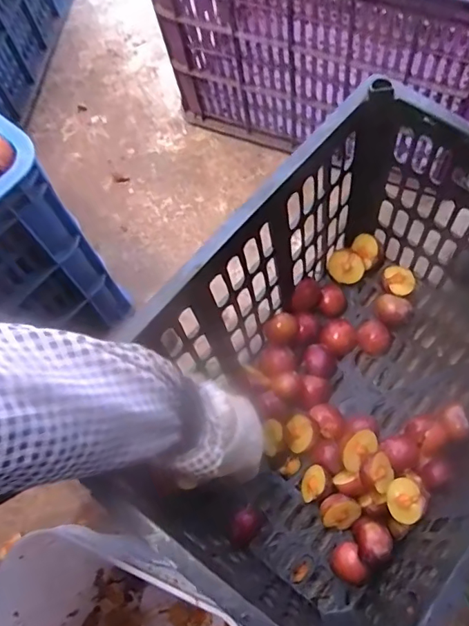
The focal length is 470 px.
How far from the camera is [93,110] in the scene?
0.973 metres

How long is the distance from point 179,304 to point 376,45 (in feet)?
1.508

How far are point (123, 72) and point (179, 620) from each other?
0.947 metres

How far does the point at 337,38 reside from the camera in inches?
26.15

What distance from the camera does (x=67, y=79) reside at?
101.3 centimetres

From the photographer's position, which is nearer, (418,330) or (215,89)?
(418,330)

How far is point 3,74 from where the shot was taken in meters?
0.952

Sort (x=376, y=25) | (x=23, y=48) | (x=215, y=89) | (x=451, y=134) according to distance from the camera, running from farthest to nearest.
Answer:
1. (x=23, y=48)
2. (x=215, y=89)
3. (x=376, y=25)
4. (x=451, y=134)

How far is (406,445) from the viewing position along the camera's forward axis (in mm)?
541

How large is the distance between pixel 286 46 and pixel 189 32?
0.152 meters

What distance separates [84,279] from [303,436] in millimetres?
341

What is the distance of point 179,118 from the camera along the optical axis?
36.84 inches

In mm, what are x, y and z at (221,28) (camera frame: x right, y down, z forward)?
(-7, -390, 742)

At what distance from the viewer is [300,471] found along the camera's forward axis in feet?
1.936

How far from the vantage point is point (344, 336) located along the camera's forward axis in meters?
0.658

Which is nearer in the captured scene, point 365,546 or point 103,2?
point 365,546

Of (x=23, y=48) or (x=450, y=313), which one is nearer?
(x=450, y=313)

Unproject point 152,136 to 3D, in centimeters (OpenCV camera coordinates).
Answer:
(-13.3, -30.3, 93.3)

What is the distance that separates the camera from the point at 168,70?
101.0cm

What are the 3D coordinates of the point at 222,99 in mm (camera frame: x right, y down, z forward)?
(-8, -348, 869)

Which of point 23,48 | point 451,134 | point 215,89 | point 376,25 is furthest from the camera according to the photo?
point 23,48

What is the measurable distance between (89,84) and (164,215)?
12.93 inches

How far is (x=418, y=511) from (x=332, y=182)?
393mm
